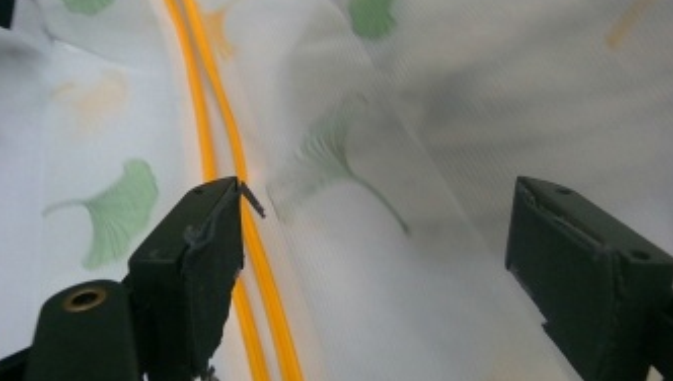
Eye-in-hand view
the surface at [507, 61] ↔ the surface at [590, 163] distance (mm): 65
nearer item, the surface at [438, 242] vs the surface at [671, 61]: surface at [438, 242]
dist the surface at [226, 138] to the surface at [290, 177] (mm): 42
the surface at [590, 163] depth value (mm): 182
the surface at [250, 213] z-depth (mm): 190
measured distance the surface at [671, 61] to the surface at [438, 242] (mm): 145
